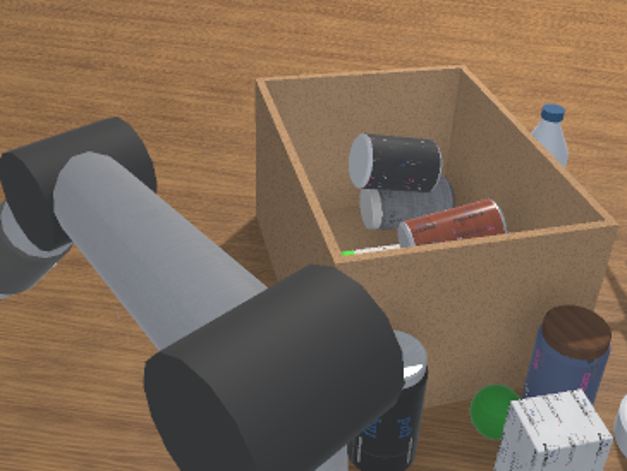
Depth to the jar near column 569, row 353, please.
29.7 in
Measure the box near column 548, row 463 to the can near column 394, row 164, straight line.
18.0 in
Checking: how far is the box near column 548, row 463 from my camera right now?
26.6 in
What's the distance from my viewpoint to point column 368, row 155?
39.6 in
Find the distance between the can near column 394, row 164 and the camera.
39.9 in
